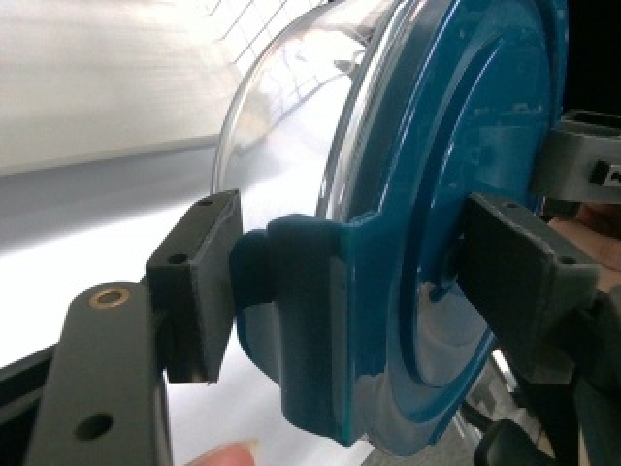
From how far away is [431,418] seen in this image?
134 mm

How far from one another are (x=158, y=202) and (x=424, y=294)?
25.8 centimetres

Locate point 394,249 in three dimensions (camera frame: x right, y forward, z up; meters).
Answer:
(0.018, 0.087, -0.003)

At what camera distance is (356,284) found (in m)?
0.079

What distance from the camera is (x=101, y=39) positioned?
0.318 meters

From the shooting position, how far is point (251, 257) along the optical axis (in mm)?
95

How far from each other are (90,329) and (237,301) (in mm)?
36

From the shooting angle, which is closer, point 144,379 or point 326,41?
point 144,379

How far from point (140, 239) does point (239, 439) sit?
15.4 centimetres

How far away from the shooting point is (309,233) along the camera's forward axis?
0.260 feet

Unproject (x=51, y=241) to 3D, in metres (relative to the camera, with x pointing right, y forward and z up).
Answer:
(-0.158, 0.262, -0.005)

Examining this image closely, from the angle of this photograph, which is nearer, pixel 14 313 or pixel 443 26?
pixel 443 26

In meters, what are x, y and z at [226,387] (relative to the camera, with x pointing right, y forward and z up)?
(-0.059, 0.298, -0.109)

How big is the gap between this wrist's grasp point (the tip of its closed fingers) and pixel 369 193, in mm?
26

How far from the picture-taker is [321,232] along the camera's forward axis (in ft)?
0.256

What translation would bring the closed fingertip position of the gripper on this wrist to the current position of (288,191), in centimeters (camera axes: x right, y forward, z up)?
(-1.4, 0.1, 0.6)

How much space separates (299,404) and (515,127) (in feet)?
0.342

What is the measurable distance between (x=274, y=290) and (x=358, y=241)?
22mm

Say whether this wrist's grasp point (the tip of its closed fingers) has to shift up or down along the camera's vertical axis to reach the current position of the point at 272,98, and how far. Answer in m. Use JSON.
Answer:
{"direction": "up", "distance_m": 0.036}

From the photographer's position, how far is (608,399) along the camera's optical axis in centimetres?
6.6

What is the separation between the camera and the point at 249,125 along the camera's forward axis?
0.429 ft

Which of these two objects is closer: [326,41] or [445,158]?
[445,158]

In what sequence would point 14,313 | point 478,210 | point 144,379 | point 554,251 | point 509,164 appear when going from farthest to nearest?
1. point 14,313
2. point 509,164
3. point 478,210
4. point 554,251
5. point 144,379

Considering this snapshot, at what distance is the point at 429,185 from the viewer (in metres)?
0.089

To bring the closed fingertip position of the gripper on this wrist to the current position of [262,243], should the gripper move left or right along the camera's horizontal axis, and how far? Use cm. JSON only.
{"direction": "left", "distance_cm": 1.9}

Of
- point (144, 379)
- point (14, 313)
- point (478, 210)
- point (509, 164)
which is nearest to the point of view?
point (144, 379)
